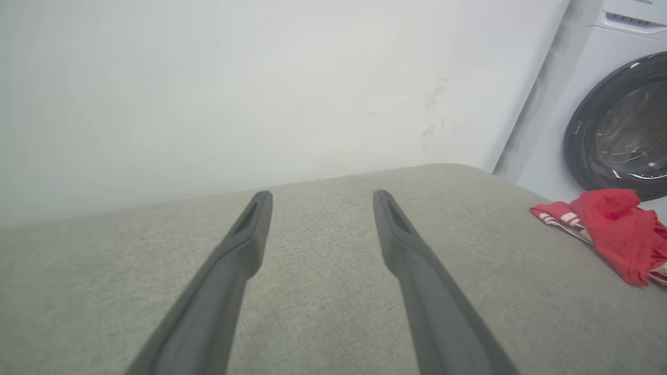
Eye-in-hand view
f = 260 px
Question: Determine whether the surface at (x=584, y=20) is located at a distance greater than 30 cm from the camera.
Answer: yes

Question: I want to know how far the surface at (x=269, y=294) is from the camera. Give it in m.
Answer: The camera is 0.197 m from the surface at (x=269, y=294).

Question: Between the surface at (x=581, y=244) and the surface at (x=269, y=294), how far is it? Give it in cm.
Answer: Best guess: 41.0 cm.

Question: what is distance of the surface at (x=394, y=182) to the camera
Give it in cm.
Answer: Approximately 41.7 cm.

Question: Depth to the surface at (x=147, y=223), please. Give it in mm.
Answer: It's 258 mm away.

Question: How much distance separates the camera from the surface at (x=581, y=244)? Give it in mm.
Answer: Close to 333 mm.

